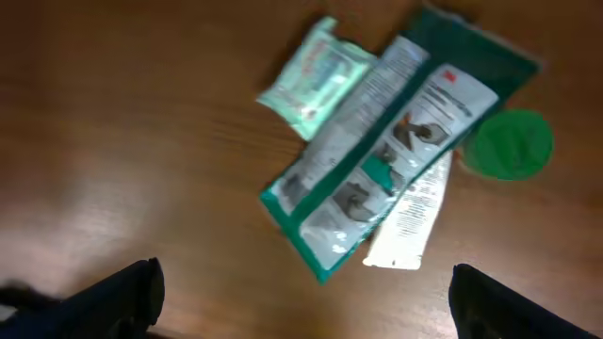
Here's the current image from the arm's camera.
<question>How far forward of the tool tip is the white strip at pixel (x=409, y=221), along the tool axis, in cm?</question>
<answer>22.2</answer>
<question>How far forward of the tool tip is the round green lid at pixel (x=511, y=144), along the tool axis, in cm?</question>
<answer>18.8</answer>
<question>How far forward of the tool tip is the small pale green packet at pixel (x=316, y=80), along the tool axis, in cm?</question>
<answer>29.0</answer>
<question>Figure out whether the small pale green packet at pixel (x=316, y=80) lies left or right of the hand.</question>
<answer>right</answer>
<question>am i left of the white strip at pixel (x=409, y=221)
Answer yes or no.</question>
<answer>Yes.</answer>
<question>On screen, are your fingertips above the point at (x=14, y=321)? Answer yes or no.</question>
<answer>Yes.</answer>
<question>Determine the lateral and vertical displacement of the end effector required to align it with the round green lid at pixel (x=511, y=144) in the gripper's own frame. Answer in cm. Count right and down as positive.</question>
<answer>[19.1, 2.3]</answer>
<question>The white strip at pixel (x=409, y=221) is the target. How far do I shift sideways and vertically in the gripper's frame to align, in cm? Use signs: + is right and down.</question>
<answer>[12.5, 13.0]</answer>
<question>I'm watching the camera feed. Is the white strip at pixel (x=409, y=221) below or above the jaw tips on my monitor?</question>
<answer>Above.</answer>
